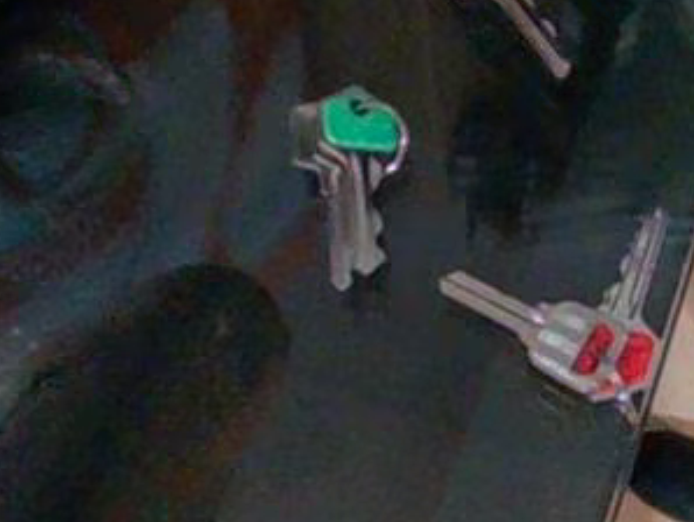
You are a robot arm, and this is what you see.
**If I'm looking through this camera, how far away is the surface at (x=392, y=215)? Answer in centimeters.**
24.7 centimeters

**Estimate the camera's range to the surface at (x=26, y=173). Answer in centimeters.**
26.6 centimeters

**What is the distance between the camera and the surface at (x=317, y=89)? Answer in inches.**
10.3 inches

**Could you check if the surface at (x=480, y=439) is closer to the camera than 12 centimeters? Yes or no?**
no

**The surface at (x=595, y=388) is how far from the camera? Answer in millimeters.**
219 millimeters

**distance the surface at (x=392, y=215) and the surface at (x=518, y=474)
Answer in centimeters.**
7.3 centimeters

